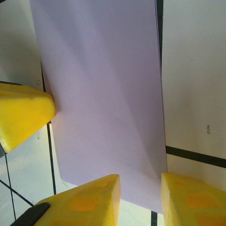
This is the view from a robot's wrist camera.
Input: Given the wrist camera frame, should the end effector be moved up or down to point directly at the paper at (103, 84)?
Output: up
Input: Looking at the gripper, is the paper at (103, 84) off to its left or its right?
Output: left
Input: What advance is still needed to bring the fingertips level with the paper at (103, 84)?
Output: 37 mm
